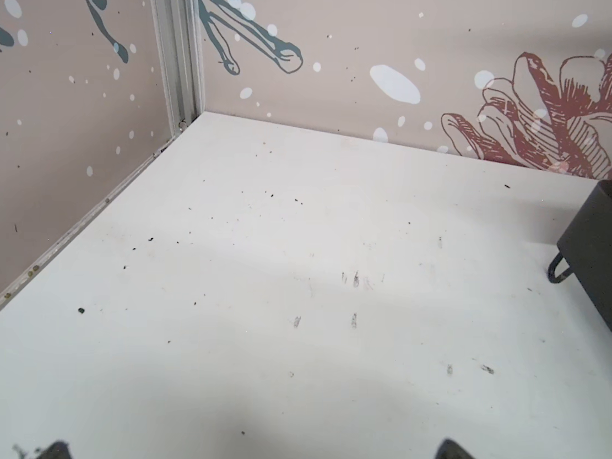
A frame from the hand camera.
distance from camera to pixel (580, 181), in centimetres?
42.9cm

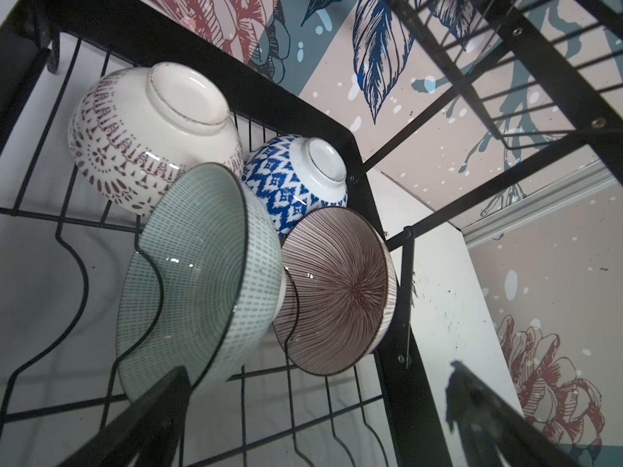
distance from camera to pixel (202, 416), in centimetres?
17.2cm

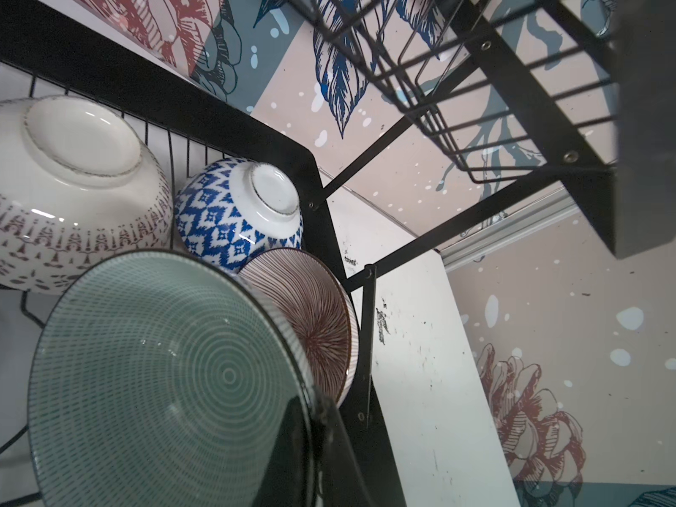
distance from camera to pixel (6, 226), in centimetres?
11.5cm

